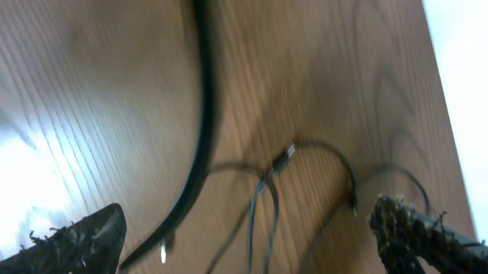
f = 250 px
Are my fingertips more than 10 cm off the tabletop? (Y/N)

Y

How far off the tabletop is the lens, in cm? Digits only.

30.4

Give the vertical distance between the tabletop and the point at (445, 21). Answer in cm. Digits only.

3.7

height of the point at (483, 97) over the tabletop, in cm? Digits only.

6.1

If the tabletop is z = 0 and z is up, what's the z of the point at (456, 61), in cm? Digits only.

4.0

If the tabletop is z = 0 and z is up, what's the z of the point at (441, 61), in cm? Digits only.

2.0

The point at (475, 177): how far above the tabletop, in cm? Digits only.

2.8

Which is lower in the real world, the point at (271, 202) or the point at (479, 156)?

point at (271, 202)

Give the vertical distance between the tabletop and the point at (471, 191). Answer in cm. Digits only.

1.8

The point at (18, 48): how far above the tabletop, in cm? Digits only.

0.0

